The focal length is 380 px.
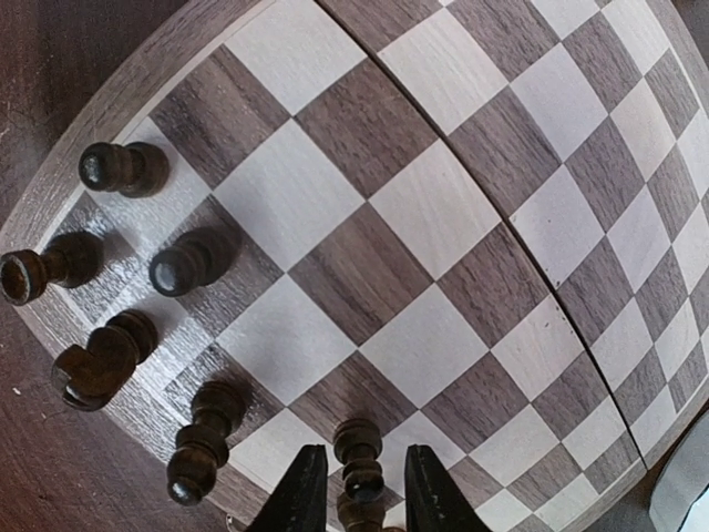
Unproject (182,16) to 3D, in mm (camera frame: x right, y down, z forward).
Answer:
(-52, -72, 85)

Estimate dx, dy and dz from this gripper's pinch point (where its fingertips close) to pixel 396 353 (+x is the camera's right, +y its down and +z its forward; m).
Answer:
(0.009, -0.028, 0.018)

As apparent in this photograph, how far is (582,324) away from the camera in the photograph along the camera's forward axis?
0.117m

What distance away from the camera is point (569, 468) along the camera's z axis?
0.131 meters

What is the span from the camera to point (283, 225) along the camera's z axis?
0.329 ft

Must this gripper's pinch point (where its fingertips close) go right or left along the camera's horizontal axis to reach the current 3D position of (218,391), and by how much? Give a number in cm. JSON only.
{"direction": "left", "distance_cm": 4.4}

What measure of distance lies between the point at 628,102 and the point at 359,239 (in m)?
0.112

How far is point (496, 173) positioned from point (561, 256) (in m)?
0.036

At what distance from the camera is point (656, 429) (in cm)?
13.6

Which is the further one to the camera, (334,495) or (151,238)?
(334,495)

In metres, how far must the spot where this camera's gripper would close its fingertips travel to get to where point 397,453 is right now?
0.030

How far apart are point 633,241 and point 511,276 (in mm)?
56

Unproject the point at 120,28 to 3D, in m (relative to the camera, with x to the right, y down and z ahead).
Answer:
(-0.092, -0.090, 0.104)

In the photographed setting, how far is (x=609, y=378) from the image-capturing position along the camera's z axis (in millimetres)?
124

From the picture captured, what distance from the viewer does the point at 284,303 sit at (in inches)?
4.10

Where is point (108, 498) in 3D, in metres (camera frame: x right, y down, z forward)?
(-0.130, 0.121, 0.137)

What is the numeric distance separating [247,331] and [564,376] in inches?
4.36

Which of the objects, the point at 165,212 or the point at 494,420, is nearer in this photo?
the point at 165,212

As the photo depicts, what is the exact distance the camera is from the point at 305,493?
0.227ft

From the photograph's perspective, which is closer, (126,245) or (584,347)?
(126,245)

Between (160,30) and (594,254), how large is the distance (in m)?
0.157

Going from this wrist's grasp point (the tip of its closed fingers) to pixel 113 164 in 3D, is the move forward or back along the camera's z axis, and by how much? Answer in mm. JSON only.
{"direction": "back", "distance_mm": 23}

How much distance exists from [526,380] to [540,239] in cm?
4.9

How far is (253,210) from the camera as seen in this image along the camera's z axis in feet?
0.323

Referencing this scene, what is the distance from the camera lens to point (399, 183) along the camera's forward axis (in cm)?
10.1
